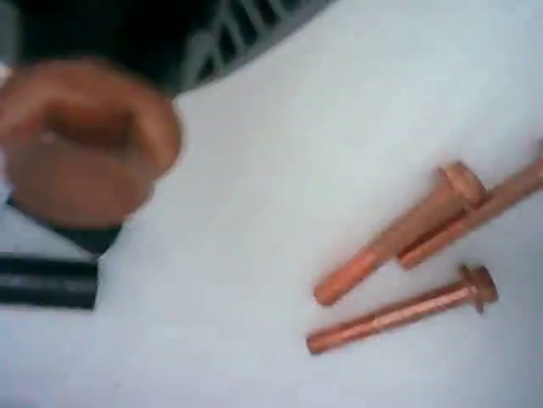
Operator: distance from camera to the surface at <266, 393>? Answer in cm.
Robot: Seen from the camera, the surface at <266, 393> lies at a depth of 22.1 cm.
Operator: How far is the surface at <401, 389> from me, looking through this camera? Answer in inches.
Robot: The surface at <401, 389> sits 8.6 in from the camera.
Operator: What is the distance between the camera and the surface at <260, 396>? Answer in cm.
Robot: From where the picture was taken, the surface at <260, 396> is about 22.0 cm away.
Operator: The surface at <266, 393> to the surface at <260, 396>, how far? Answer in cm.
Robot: A straight line from the surface at <266, 393> to the surface at <260, 396> would be 0.4 cm long.
